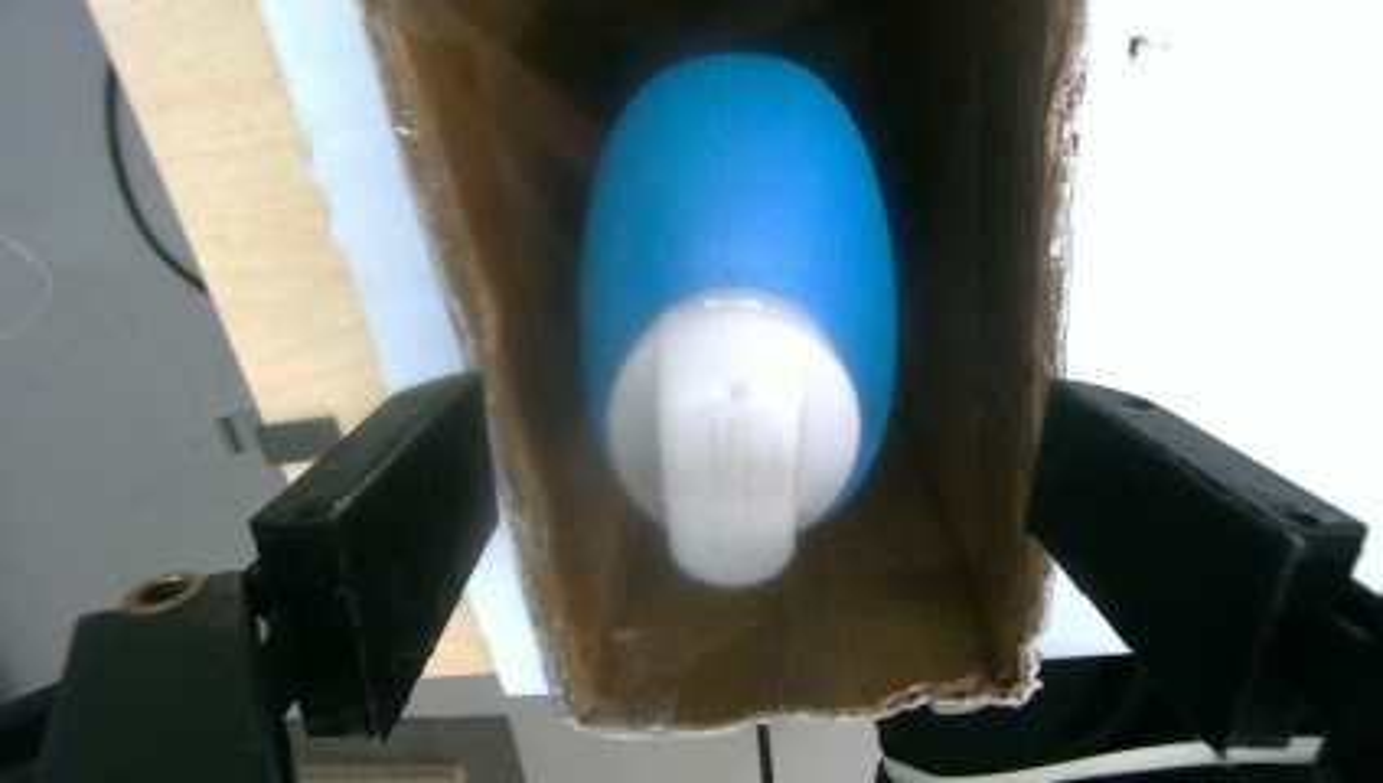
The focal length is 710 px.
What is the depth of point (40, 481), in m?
1.140
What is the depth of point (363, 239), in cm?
29.1
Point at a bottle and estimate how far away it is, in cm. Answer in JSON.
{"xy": [735, 252], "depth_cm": 8.1}
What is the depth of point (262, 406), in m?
0.335
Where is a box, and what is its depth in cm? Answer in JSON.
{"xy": [895, 624], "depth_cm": 15.7}
